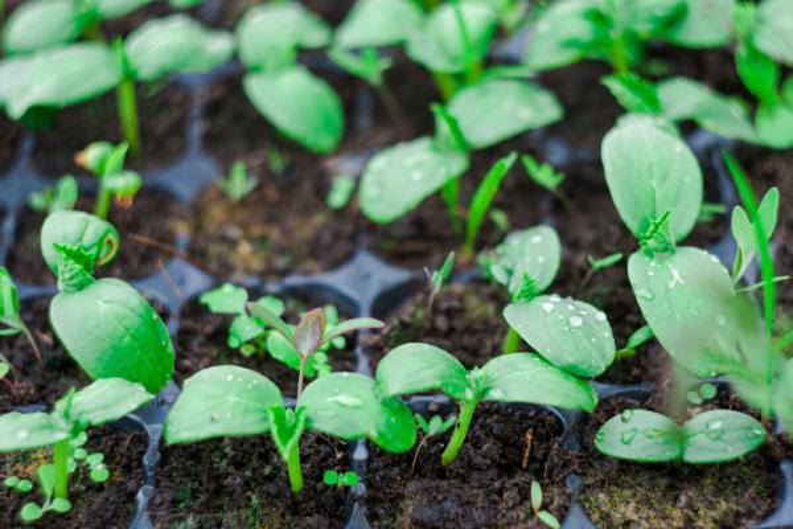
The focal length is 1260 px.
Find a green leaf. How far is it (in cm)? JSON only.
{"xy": [698, 312], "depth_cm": 32.4}
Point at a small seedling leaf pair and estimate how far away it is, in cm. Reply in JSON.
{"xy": [679, 438], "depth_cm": 32.6}
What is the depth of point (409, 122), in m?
0.469
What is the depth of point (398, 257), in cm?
41.7
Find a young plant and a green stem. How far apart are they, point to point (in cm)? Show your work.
Young plant: at (284, 425), depth ≈ 30.7 cm
Green stem: at (128, 114), depth ≈ 44.5 cm
Gap in the image plane ≈ 11.4 cm
Depth gap = 44.5 − 30.7 = 13.8 cm
Total distance = √(gap in the image plane² + depth gap²) = √(11.4² + 13.8²) = 17.9 cm
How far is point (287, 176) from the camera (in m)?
0.452
